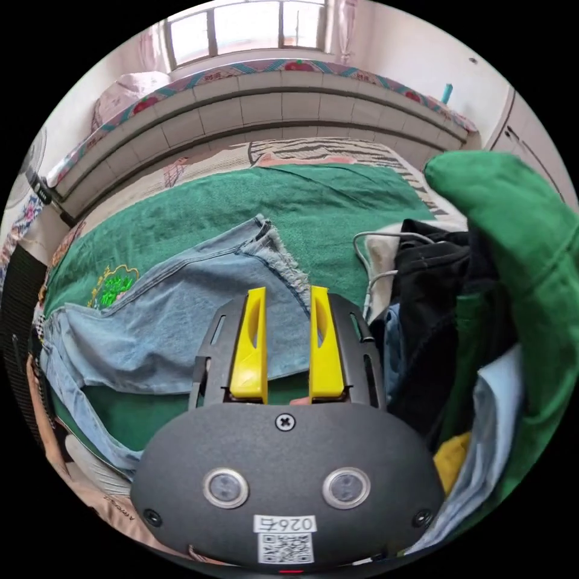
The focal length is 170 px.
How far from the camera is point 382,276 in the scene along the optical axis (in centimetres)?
31.0

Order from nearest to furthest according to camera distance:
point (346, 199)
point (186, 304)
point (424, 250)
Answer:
point (424, 250) < point (186, 304) < point (346, 199)

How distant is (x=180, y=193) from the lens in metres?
0.457

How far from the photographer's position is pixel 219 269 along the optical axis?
337 mm

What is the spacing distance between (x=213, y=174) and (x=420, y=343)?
0.721 meters

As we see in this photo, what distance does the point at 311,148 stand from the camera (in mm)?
579

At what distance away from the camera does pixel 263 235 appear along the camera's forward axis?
1.255ft

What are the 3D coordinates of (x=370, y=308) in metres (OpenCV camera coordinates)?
(0.163, 0.027, 0.336)

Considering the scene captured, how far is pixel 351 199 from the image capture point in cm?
44.6

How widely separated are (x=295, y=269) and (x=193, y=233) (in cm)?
30.3

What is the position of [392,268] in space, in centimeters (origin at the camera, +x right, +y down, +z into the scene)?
(19.4, -5.3, 29.4)

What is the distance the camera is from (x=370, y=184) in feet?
1.533

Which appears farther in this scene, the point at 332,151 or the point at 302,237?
the point at 332,151

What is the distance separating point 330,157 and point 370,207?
32.2 centimetres

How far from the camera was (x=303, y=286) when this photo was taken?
13.63 inches

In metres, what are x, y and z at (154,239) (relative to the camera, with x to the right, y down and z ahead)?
(-0.425, -0.174, 0.411)

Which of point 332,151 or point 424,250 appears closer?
point 424,250

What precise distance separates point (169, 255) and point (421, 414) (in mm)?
598

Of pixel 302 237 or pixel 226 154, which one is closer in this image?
pixel 302 237

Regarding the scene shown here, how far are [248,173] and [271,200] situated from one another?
0.550ft

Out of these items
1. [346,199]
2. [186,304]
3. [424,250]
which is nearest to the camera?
[424,250]

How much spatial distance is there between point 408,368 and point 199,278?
0.389 metres

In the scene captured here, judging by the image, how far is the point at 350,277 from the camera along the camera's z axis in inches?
14.55
